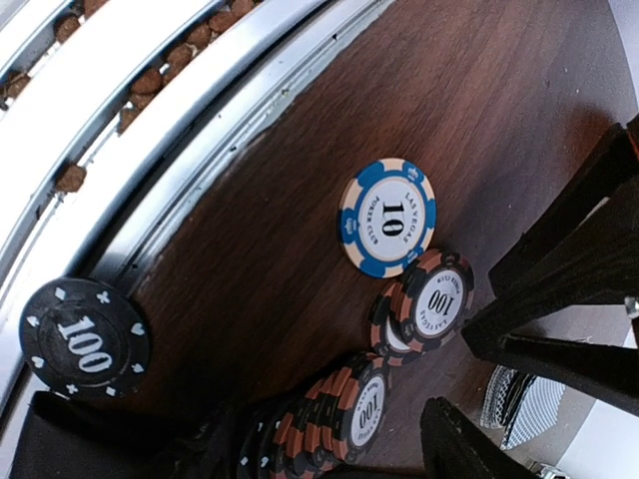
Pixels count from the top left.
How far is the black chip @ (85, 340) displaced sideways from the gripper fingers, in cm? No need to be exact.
Just about 6 centimeters to the left.
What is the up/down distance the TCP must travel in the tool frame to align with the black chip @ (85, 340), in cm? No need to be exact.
Approximately 3 centimeters up.
